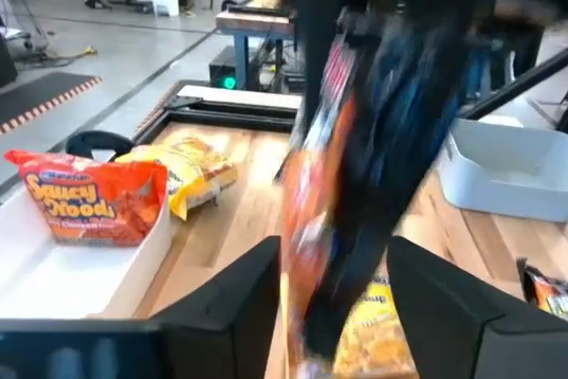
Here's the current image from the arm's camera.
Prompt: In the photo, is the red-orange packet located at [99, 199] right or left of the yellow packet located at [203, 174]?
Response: left

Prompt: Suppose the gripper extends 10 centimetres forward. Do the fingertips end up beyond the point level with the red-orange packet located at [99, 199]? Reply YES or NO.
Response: NO.

